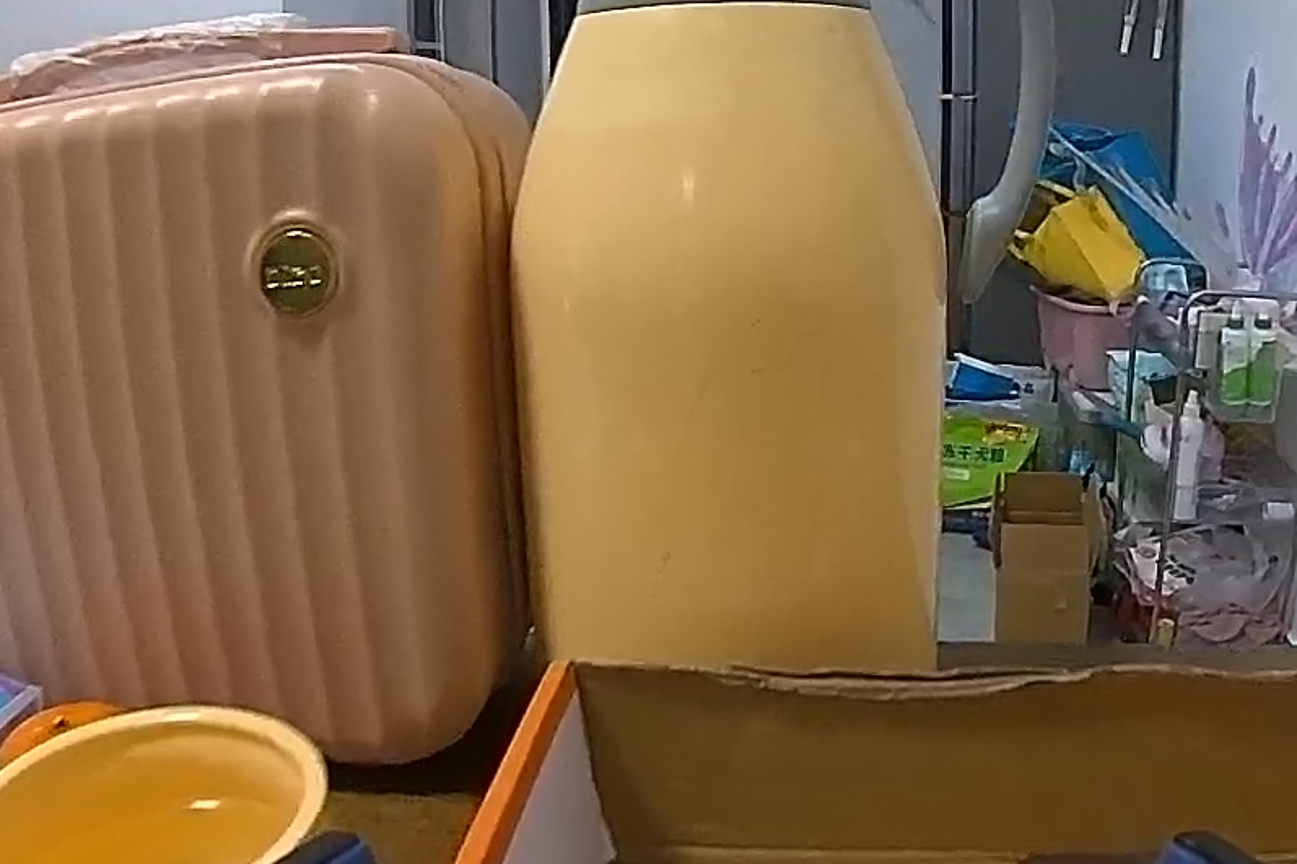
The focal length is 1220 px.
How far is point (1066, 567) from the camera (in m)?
2.05
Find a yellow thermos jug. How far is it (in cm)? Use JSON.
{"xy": [724, 225], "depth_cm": 33.0}
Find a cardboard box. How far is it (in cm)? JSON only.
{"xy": [1040, 511], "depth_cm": 209.1}
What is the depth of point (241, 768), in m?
0.28
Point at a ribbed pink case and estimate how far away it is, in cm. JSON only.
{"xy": [56, 446], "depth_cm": 34.7}
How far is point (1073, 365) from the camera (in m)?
2.56
